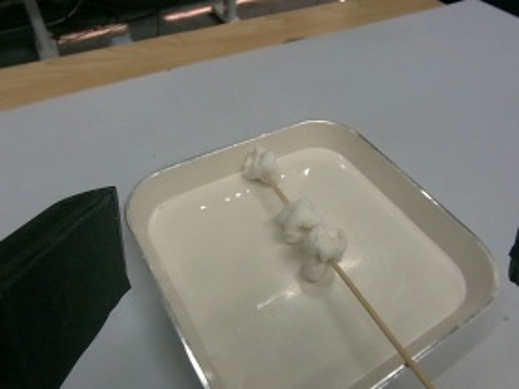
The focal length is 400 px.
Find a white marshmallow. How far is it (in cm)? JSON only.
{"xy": [258, 167], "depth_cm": 24.8}
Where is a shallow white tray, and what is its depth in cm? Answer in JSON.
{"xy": [289, 347], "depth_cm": 17.7}
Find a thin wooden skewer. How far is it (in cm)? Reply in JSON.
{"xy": [410, 362], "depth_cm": 16.4}
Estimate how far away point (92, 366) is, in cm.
16.7
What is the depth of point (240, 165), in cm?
24.7
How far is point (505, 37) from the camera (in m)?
0.413
